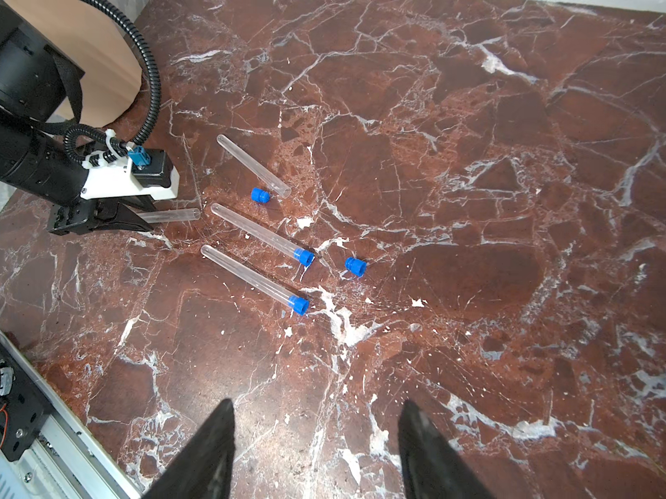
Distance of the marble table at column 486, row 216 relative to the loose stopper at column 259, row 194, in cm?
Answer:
About 26.5cm.
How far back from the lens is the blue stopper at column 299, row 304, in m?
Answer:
The camera is 0.307m from the blue stopper at column 299, row 304.
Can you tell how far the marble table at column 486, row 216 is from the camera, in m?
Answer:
Around 0.312m.
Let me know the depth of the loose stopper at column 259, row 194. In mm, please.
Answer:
It's 358mm away.
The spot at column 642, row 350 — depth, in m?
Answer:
Close to 0.257m.
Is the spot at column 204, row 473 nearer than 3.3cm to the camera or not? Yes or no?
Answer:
No
